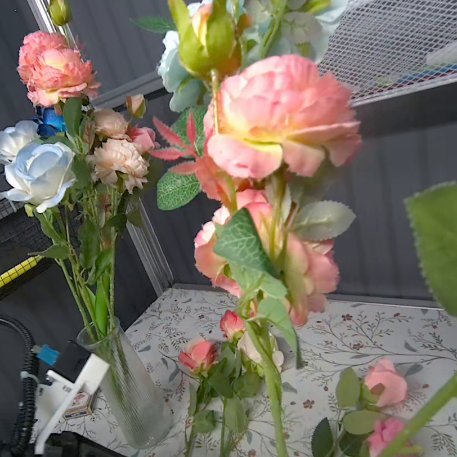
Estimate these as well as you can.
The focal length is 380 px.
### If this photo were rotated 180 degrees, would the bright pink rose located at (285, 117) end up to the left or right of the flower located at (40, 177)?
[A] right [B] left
B

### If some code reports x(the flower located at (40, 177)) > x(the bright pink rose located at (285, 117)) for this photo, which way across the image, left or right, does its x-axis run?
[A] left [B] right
A

